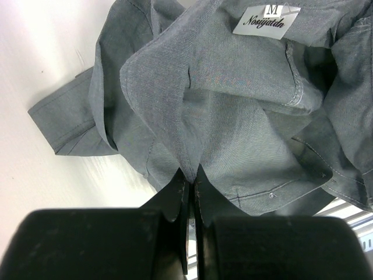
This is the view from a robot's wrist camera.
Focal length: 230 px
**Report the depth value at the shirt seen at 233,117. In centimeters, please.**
About 17.5 cm.

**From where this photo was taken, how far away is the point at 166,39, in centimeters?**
About 10.5 cm.

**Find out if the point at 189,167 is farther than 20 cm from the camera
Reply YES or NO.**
NO.

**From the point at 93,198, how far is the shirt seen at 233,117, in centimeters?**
About 21.6 cm.

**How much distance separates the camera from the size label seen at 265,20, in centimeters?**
About 13.0 cm.

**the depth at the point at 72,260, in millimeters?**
About 30 mm.

